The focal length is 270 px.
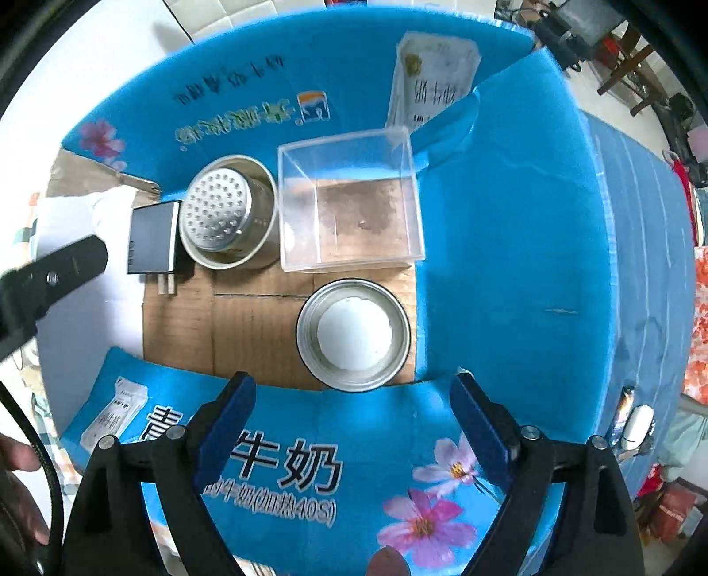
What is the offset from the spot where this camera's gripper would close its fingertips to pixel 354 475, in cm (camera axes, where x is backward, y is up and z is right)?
(-0.1, -5.8, 0.0)

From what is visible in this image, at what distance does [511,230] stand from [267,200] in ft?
0.40

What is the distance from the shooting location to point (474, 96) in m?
0.10

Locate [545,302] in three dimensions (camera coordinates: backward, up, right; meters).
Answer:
(-0.093, 0.000, 0.079)

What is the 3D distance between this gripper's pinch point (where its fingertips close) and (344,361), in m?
0.03

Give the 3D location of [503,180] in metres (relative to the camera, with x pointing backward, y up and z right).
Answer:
(-0.105, 0.057, 0.070)

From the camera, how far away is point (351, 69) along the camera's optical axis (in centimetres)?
9.5

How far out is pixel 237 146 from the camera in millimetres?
143

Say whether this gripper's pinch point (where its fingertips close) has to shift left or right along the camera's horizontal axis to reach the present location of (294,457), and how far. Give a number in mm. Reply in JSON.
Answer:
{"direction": "left", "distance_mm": 36}

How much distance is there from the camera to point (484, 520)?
0.09 meters

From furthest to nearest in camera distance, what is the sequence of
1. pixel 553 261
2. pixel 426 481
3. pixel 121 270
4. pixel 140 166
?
pixel 121 270 → pixel 140 166 → pixel 426 481 → pixel 553 261

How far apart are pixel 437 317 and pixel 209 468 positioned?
14.2 cm

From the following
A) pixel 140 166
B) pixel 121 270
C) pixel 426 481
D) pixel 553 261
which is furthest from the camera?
pixel 121 270

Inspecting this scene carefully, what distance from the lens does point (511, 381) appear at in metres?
0.11

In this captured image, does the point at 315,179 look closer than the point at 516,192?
No

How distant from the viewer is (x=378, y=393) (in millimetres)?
172

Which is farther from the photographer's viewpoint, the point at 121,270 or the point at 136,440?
the point at 121,270

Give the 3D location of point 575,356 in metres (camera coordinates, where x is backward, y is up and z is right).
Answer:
(-0.079, -0.021, 0.085)

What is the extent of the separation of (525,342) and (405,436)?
0.283 ft

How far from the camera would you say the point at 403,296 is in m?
0.18

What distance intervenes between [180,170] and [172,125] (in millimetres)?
46

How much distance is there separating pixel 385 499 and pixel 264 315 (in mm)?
141

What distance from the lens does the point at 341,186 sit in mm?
175

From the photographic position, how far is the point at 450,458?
128mm

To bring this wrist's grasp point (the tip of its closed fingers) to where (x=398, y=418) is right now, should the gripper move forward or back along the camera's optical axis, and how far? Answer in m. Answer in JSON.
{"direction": "forward", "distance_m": 0.026}

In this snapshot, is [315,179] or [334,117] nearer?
[334,117]

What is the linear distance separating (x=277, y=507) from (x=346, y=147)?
0.20 meters
